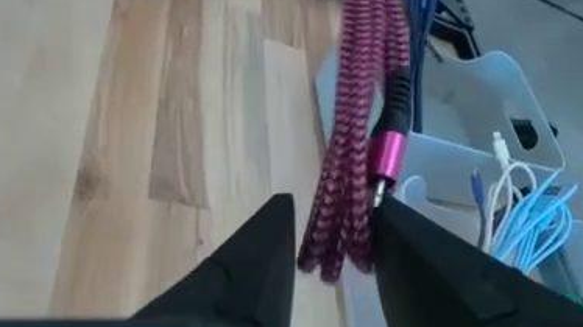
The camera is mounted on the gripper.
Find the distance between the pink plug at (387, 164) and the camera.
Answer:
10.4 cm
Find the depth of the point at (373, 165).
Answer:
10.4 cm
Can you tell how far the point at (268, 265) is from the camera?
Answer:
7.3 cm
Along the camera's optical axis, how much farther is the point at (454, 0) than the point at (409, 231)?
Answer:
56.0 cm
which is deeper the point at (572, 98) or the point at (80, 92)
Answer:
the point at (572, 98)
what depth is the point at (549, 69) at
Answer:
297.4 cm
